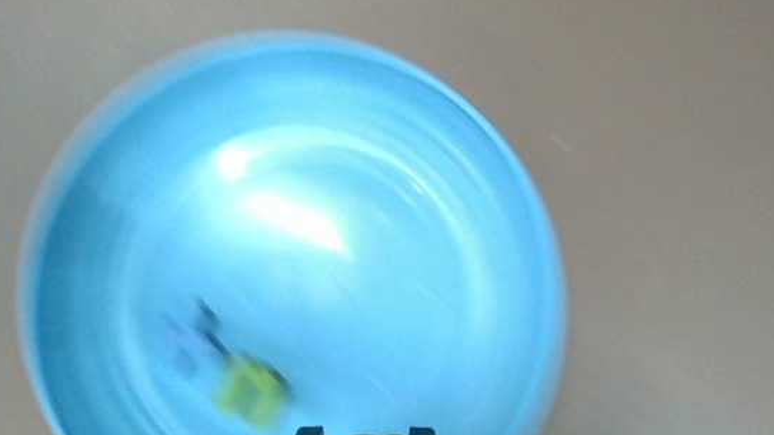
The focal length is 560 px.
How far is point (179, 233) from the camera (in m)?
0.223
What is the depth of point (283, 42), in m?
0.208
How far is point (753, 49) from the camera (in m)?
0.234
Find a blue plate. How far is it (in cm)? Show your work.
Location: (287, 204)
Edge pixels: (20, 291), (557, 249)
Size in pixels = √((557 - 20)² + (291 - 249)²) = 539 px
Actual size ≈ 19.9 cm
Depth = focal length · actual size / size in pixels = 560 · 19.9 / 539 = 20.7 cm
